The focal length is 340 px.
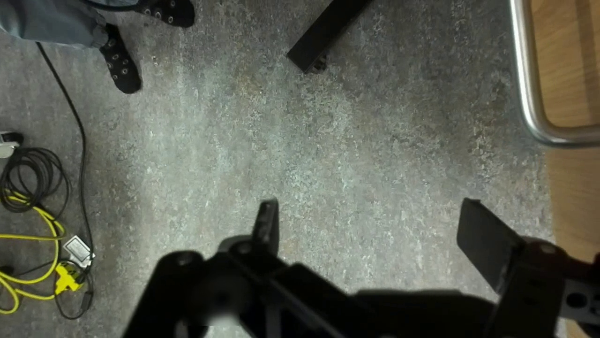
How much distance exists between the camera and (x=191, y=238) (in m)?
1.045

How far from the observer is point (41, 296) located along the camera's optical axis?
3.980 ft

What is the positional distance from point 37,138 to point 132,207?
44.8 cm

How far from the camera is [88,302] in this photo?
3.818 feet

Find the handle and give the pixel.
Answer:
(529, 94)

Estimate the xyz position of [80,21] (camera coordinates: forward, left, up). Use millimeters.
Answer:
(945, 605, 405)

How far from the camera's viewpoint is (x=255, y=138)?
3.202 feet

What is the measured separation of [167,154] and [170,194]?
0.123m

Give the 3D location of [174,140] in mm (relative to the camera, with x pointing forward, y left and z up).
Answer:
(1049, 387, 88)

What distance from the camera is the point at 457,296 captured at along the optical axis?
0.314 ft

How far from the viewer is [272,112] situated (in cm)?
95.9

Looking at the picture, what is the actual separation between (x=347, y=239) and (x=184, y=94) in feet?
2.086

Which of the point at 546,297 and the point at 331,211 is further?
the point at 331,211

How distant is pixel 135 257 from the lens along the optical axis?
1.103 metres

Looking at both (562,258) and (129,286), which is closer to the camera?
(562,258)

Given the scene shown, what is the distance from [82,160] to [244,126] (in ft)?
1.954

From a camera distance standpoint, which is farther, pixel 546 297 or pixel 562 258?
pixel 562 258

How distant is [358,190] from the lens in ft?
2.951
